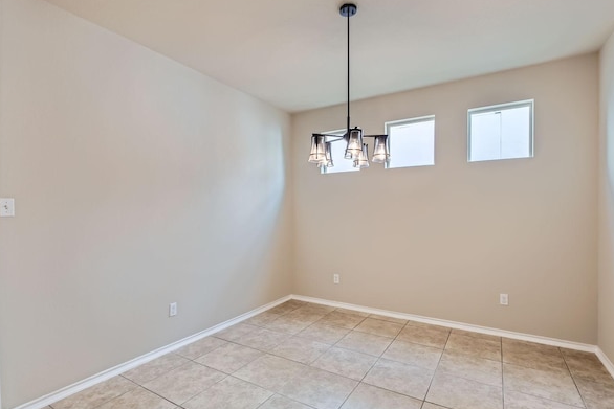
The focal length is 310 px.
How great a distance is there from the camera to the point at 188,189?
3.02 meters

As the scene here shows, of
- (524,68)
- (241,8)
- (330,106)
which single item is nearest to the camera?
(241,8)

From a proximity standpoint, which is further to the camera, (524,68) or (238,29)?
(524,68)

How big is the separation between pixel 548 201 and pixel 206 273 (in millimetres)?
3455

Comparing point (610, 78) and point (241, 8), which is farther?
point (610, 78)

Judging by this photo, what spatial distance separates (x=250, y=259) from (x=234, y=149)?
1366 millimetres

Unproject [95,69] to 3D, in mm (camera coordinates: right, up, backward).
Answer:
(-1606, 1026, -2313)

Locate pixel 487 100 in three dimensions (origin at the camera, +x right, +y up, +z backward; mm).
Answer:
(1889, 1084, -3272)

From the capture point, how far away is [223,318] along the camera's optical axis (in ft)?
11.1

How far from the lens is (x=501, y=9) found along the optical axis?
86.6 inches

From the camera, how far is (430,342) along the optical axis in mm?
3026

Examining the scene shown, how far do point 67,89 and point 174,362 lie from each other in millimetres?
2284

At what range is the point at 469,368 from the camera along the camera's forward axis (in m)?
2.51

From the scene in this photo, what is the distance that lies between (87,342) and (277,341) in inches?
62.6

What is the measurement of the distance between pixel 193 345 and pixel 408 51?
3.39 meters

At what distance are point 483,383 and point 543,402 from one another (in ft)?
1.14

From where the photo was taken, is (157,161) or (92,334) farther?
(157,161)

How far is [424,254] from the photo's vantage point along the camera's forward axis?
3.58m

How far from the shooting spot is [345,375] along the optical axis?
242 cm

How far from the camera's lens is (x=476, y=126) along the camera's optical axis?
3.38 meters

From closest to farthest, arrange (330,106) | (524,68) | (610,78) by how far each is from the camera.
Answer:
(610,78) → (524,68) → (330,106)

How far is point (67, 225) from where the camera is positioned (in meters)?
2.13

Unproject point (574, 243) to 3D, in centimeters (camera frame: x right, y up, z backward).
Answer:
(248, -36, -291)
